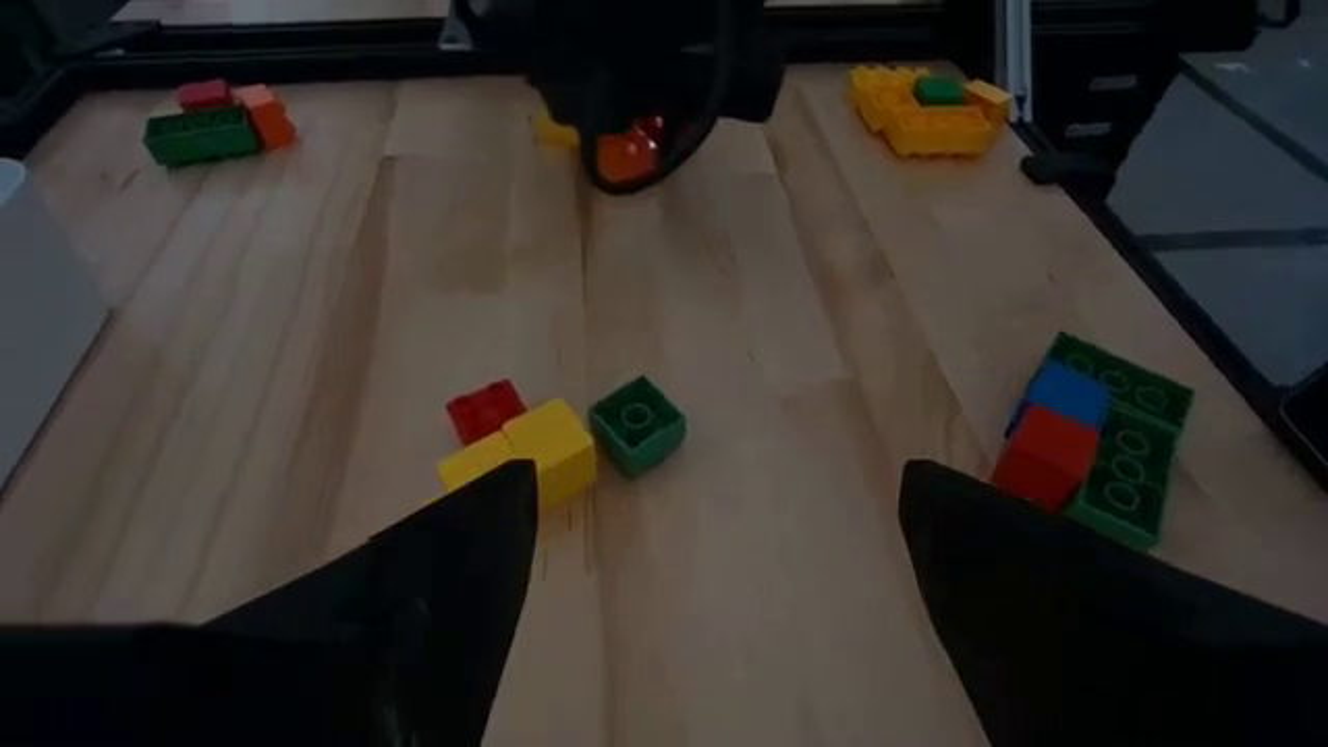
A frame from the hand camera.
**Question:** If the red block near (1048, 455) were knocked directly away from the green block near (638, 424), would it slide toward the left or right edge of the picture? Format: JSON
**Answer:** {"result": "right"}

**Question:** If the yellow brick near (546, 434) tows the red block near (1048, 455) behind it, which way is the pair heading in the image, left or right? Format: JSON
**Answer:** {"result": "left"}

